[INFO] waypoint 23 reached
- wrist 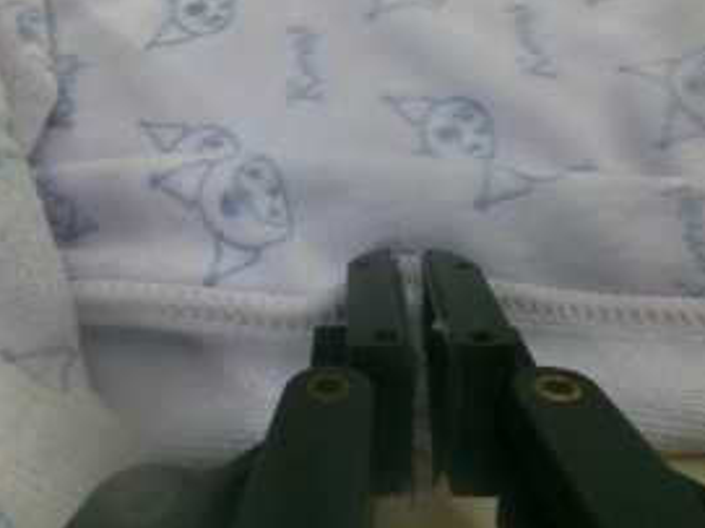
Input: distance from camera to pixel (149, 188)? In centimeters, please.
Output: 12.7 cm.
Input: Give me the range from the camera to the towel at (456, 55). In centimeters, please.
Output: 14.2 cm.
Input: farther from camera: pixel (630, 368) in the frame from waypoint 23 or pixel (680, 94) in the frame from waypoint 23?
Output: Pixel (680, 94) in the frame from waypoint 23.
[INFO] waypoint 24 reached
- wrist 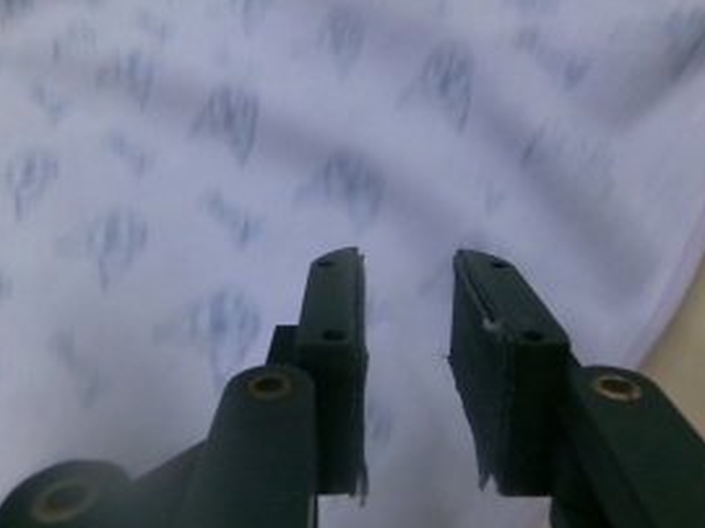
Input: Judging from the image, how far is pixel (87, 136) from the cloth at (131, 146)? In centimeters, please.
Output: 2.1 cm.
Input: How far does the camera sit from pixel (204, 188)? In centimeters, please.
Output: 18.8 cm.
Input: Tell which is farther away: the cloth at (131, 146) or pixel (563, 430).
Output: The cloth at (131, 146).
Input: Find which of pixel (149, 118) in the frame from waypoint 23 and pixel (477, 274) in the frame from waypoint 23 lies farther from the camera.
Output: Pixel (149, 118) in the frame from waypoint 23.
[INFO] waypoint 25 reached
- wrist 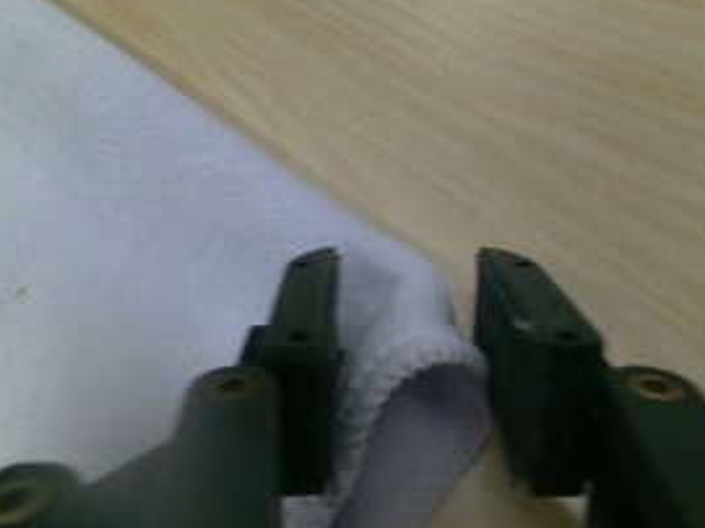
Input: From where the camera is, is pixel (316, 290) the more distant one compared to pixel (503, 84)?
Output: No.
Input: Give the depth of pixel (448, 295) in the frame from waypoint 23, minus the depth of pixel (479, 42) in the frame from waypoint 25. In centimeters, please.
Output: -5.8 cm.
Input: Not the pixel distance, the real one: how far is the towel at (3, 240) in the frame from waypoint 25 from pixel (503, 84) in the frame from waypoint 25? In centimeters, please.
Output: 12.4 cm.
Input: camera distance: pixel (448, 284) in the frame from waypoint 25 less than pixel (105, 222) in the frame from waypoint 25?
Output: Yes.
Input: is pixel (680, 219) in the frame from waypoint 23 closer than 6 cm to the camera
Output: No.
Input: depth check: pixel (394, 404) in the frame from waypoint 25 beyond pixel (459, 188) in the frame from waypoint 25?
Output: No.
